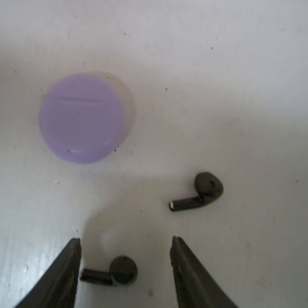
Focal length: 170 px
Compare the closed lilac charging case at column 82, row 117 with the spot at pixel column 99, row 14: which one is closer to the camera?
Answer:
Between the closed lilac charging case at column 82, row 117 and the spot at pixel column 99, row 14, the lens is nearest to the closed lilac charging case at column 82, row 117.
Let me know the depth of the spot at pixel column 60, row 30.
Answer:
The spot at pixel column 60, row 30 is at a depth of 0.110 m.
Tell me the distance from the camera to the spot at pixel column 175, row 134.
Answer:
The camera is separated from the spot at pixel column 175, row 134 by 0.116 m.
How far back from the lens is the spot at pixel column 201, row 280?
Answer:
From the viewpoint of this photo, the spot at pixel column 201, row 280 is 0.070 m away.
